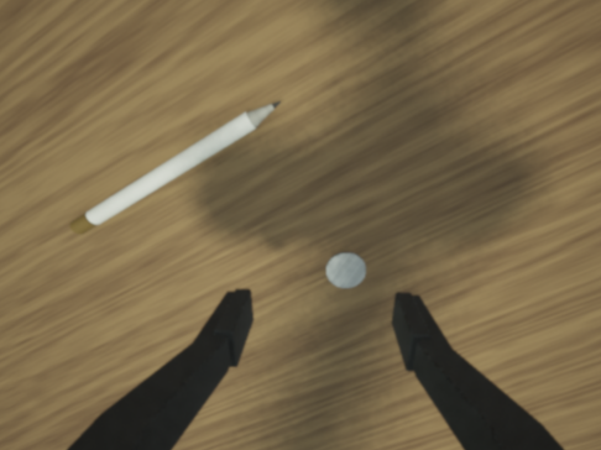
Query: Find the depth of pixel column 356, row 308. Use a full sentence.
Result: Pixel column 356, row 308 appears at a camera distance of 6.6 inches.
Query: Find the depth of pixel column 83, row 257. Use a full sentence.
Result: Pixel column 83, row 257 appears at a camera distance of 6.8 inches.
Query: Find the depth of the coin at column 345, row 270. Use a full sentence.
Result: The coin at column 345, row 270 appears at a camera distance of 6.2 inches.
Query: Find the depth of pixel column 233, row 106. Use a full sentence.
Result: Pixel column 233, row 106 appears at a camera distance of 5.5 inches.
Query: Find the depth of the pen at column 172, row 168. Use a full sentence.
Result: The pen at column 172, row 168 appears at a camera distance of 5.6 inches.
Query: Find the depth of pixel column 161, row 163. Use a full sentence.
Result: Pixel column 161, row 163 appears at a camera distance of 5.9 inches.
